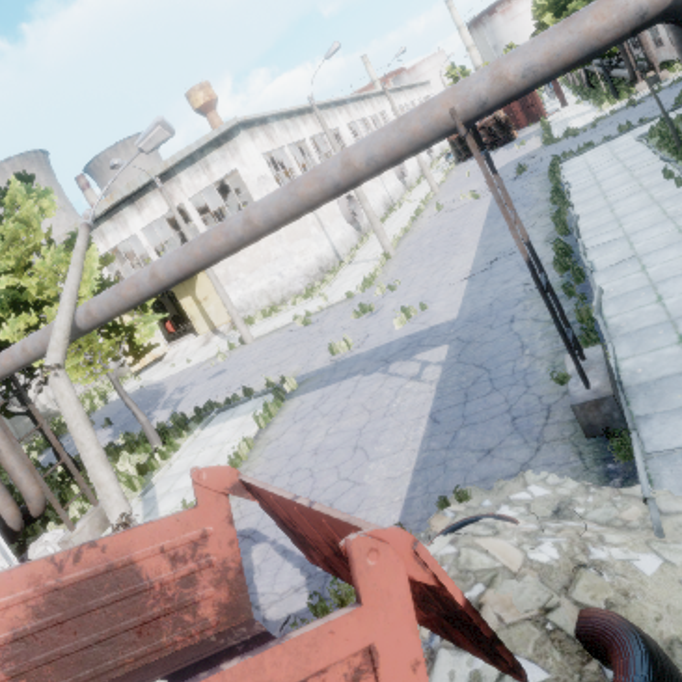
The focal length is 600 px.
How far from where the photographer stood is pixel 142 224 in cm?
3506

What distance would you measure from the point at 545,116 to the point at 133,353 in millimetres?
49015

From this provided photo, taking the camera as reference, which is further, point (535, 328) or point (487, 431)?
point (535, 328)

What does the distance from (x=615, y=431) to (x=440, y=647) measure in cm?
420

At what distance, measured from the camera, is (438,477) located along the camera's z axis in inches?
405

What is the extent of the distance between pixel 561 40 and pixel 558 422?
5.62 meters

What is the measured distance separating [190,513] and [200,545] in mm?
358

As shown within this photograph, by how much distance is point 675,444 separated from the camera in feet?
27.7

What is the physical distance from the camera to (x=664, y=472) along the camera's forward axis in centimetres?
813

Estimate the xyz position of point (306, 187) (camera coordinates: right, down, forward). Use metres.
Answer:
(-0.58, -2.35, 9.05)

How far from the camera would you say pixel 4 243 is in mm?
15739

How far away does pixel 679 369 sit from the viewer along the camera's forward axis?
1006cm

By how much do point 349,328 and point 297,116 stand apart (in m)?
22.8

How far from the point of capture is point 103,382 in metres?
43.0

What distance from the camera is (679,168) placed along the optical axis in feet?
65.1

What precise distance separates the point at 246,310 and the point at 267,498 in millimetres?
30111

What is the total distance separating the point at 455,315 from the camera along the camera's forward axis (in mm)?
17590

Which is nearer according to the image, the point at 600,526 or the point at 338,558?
the point at 338,558

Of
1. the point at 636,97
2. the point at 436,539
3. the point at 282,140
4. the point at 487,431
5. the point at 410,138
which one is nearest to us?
the point at 436,539

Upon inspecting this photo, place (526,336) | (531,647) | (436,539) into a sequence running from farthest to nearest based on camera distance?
(526,336) > (436,539) > (531,647)

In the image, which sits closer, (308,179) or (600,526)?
(600,526)

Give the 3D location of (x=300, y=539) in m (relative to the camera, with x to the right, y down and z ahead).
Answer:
(-0.47, 2.11, 6.41)

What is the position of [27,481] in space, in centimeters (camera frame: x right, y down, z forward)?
(-873, 390, 1545)
